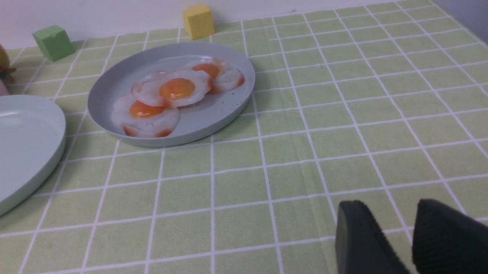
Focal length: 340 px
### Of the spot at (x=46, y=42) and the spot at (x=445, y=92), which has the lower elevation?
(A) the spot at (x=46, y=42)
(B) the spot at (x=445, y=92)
(B)

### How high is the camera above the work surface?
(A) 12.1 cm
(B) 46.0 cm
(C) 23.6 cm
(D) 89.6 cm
(C)

